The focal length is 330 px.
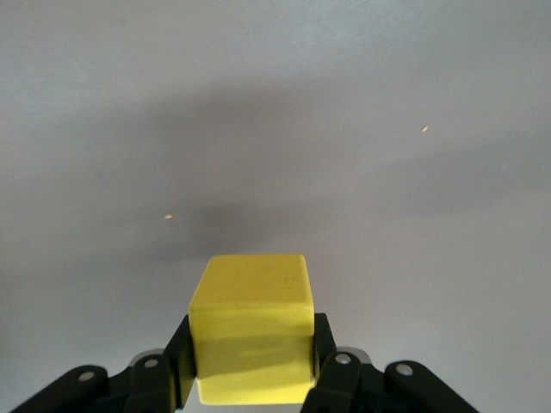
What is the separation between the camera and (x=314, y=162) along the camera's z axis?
297 mm

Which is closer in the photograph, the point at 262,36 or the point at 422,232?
the point at 262,36

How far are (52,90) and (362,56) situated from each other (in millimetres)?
260

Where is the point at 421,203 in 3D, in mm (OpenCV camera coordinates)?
(134, -4, 310)

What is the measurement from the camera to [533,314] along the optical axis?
358 millimetres

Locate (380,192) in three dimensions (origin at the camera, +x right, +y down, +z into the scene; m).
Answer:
(0.095, -0.014, 0.307)

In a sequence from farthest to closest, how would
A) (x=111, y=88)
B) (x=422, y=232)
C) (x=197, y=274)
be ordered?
(x=197, y=274)
(x=422, y=232)
(x=111, y=88)

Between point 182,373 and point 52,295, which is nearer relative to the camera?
point 182,373

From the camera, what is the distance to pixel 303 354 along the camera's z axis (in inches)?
5.43

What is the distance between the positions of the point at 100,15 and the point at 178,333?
25.3 centimetres

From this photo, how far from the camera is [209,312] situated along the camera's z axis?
13.4cm

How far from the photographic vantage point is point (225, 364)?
5.49 inches

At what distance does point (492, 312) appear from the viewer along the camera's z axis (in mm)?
360

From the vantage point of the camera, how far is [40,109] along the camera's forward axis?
0.944 ft

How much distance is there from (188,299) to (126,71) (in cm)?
23.7

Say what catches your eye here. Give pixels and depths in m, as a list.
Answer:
- yellow block (251, 327): 0.136 m

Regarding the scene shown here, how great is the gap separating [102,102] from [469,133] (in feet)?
1.033

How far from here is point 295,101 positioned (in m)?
0.277
